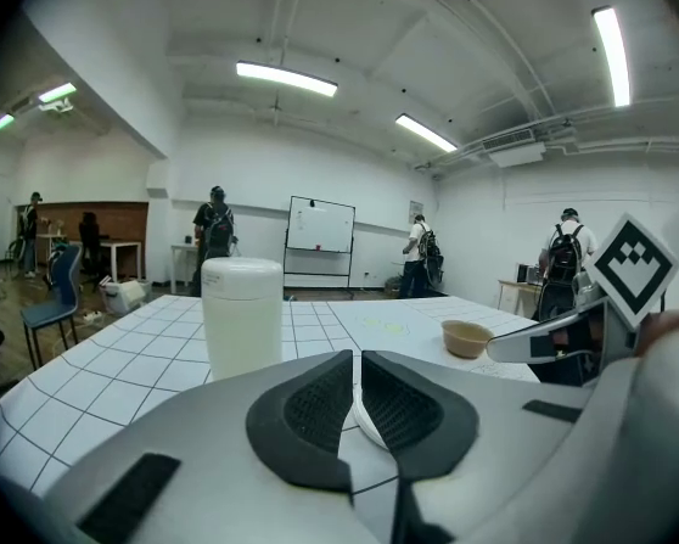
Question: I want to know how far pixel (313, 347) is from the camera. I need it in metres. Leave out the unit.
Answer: 0.34

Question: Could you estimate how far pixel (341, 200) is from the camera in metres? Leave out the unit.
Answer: 3.49

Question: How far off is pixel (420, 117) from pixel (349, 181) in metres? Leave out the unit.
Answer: 1.82

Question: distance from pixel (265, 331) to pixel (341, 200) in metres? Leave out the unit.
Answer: 3.66

